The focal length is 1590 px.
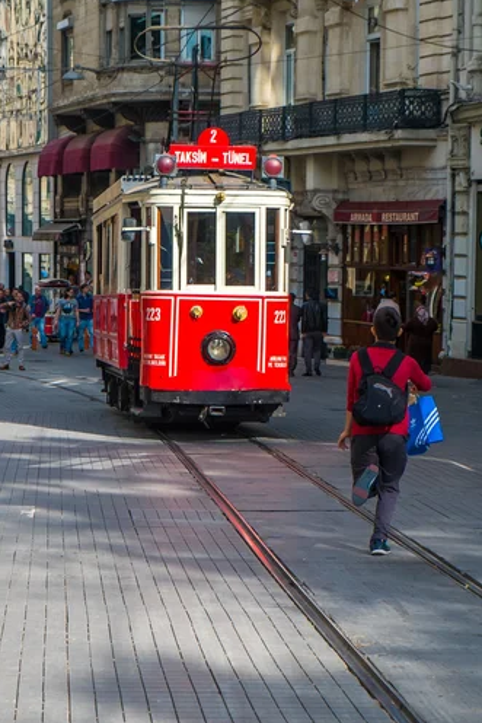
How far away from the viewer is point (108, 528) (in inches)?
474

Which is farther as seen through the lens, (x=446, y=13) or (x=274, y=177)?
(x=446, y=13)

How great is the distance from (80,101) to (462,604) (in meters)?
42.5

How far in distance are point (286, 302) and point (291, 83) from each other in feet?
75.2

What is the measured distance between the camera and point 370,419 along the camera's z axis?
10.5m

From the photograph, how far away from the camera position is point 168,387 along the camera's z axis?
60.8 feet

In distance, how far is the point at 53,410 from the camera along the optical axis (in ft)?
75.9

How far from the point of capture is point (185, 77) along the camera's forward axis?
151 ft

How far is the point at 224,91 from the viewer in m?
44.1

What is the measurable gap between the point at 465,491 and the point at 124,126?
36.0 m

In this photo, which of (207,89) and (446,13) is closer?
(446,13)

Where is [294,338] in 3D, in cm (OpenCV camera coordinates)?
(103, -43, 3048)

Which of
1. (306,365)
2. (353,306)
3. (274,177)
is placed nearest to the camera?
(274,177)

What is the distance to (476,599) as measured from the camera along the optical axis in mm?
9417

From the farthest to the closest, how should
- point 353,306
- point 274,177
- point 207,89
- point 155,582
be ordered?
point 207,89, point 353,306, point 274,177, point 155,582

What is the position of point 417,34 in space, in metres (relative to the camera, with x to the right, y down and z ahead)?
(3.70, -6.86, 33.47)

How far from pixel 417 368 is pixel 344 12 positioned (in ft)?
89.9

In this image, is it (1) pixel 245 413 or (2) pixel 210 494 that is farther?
(1) pixel 245 413

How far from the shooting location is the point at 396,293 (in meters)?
35.2

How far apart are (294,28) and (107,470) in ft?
83.0

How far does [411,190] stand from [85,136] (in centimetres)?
2005

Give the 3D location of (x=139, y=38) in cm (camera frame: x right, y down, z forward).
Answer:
(-304, -962, 4757)

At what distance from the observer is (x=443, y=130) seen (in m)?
32.3
